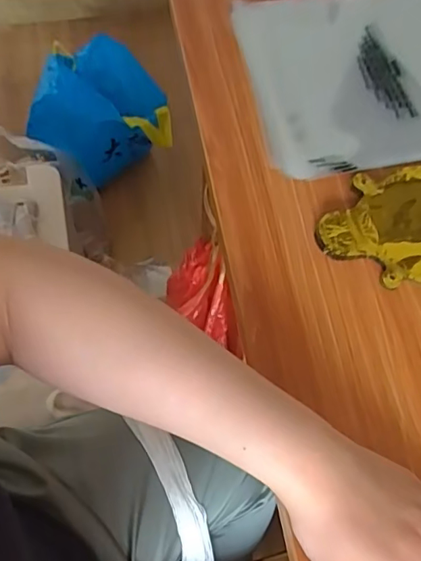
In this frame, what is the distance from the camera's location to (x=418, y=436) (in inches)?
13.43

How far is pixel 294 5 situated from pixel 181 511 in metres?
0.520

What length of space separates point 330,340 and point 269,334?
0.045m

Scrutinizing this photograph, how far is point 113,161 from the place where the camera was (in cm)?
139.6

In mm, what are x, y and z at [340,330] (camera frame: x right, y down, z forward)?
(98, 41, 383)

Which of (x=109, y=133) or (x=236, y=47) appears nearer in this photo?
(x=236, y=47)

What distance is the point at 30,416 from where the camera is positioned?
2.114 ft

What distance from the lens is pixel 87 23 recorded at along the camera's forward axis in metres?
1.755

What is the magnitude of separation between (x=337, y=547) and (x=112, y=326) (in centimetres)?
18.9

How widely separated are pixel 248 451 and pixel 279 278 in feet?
0.526

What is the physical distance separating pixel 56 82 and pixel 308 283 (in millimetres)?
1193

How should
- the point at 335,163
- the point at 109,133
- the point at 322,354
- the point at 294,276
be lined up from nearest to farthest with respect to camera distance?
the point at 322,354 < the point at 294,276 < the point at 335,163 < the point at 109,133

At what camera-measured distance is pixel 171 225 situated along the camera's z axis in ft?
6.800

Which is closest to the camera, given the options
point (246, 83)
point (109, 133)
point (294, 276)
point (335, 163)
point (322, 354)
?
point (322, 354)

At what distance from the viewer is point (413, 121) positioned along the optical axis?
0.492m

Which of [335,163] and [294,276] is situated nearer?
[294,276]

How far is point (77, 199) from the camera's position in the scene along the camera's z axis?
49.31 inches

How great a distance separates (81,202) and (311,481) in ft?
3.560

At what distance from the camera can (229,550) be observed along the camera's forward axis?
22.66 inches

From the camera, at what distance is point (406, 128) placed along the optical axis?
0.490 meters

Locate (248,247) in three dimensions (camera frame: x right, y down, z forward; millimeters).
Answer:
(31, -21, 422)

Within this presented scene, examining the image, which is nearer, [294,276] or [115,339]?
[115,339]

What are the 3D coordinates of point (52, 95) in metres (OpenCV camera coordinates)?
(-0.385, -0.423, 1.413)
